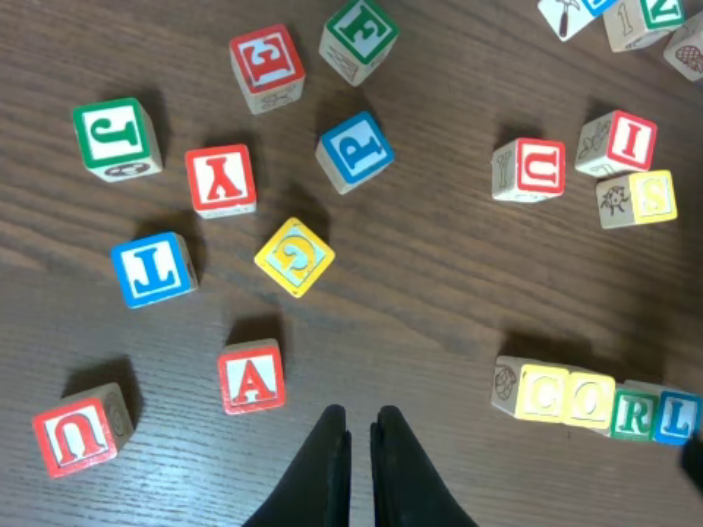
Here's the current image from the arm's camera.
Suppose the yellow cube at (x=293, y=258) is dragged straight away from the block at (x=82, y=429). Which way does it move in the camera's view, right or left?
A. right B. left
A
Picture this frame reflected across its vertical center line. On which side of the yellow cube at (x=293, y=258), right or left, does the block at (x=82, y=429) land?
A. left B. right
B
